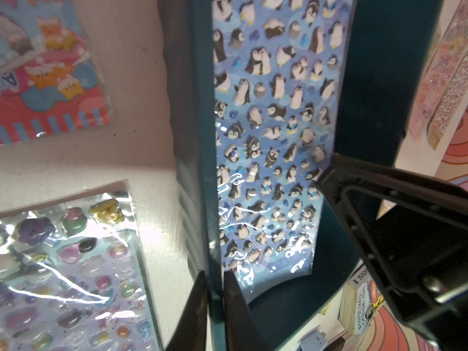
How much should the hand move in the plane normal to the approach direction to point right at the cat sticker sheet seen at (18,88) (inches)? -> 3.3 left and 3.2 up
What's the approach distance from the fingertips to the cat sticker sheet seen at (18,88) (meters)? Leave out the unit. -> 0.028
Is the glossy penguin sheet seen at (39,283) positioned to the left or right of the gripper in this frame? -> left
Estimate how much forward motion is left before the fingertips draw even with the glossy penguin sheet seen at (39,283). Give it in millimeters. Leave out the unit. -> 11
